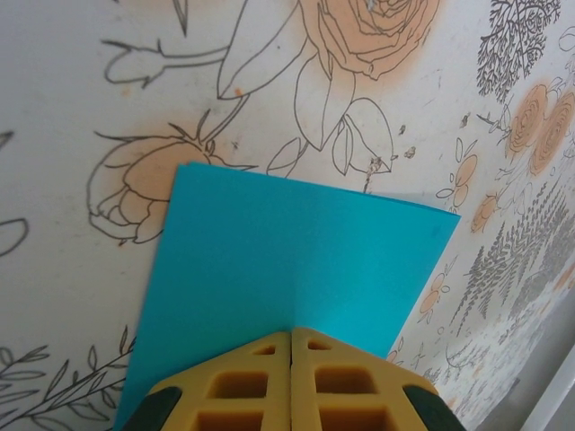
Quick one: depth of the point at column 532, row 93? I need it in centimetres. Roughly is fine. -> Depth: 13 cm.
The point at column 312, row 305 to the point at column 429, row 303, how far? I need it in centimetres. Roughly is fine. -> Straight line: 8 cm.
Next, the distance between the point at column 369, row 128 and the point at column 183, row 337. I need it in centimetres. Roughly is fine. -> 6 cm or so.
